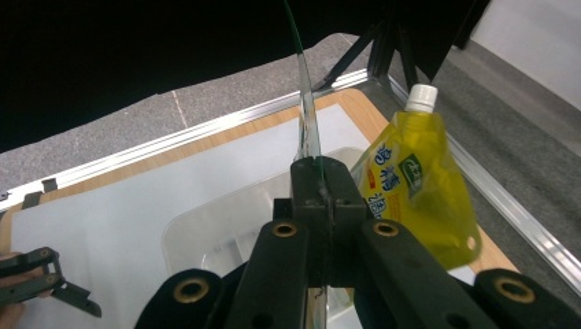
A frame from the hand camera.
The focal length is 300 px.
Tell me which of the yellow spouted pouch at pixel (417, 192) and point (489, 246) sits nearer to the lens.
The yellow spouted pouch at pixel (417, 192) is closest.

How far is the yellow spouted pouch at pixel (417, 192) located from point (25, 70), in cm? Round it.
It's about 123 cm.

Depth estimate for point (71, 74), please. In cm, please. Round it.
It's about 103 cm away.

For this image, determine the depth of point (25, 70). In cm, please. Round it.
About 94 cm.

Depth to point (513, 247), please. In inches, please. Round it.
I'd say 40 in.

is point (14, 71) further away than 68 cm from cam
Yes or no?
yes

